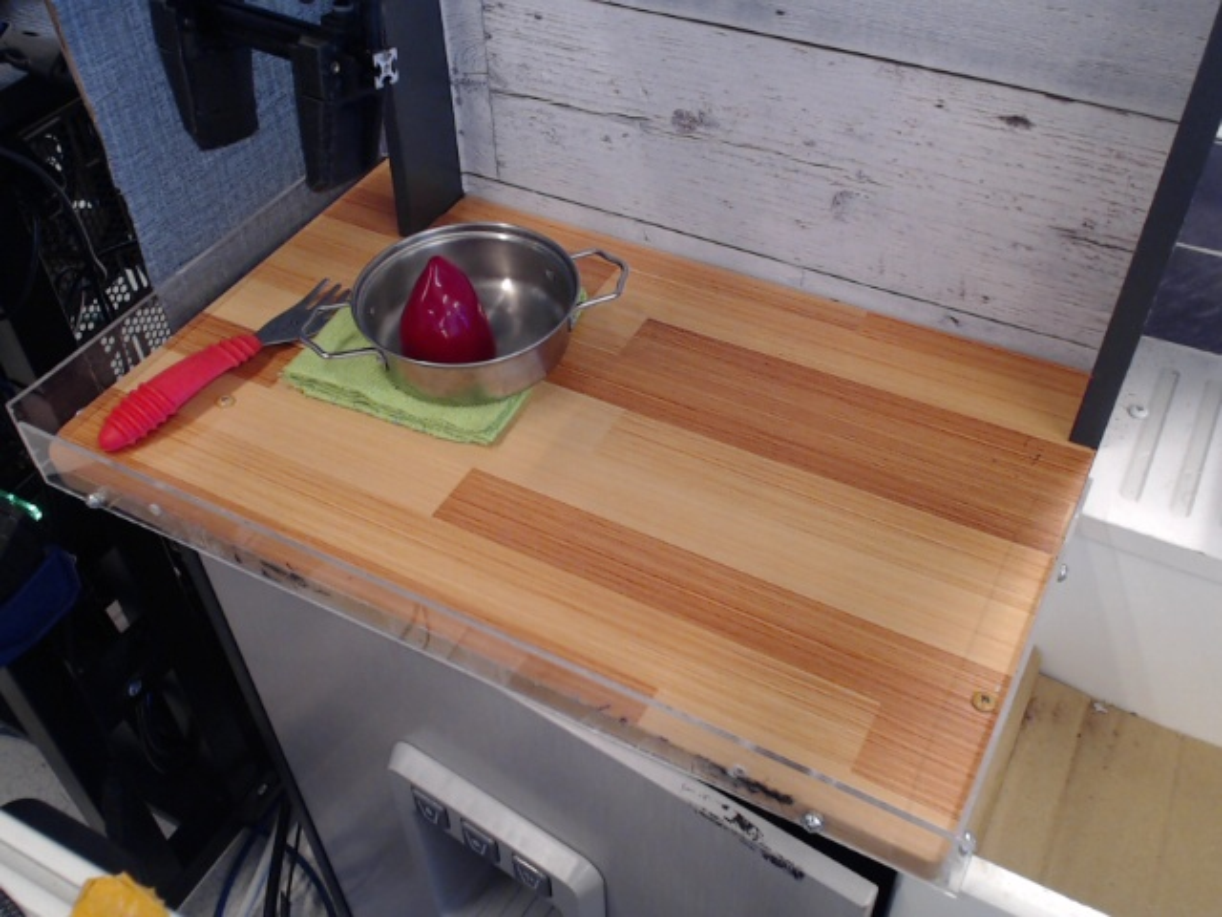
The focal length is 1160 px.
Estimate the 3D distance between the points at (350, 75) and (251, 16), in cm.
4.7
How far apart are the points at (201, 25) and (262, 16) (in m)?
0.03
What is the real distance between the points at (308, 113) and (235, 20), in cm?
4.5
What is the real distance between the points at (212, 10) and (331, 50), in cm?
6.0
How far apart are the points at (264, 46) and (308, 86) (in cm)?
3.1
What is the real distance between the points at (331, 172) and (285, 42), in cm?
4.2
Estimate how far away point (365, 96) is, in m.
0.38
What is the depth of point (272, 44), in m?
0.37
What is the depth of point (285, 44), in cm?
36.7
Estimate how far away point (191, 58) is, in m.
0.39
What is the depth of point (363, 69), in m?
0.35
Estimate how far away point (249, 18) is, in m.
0.37
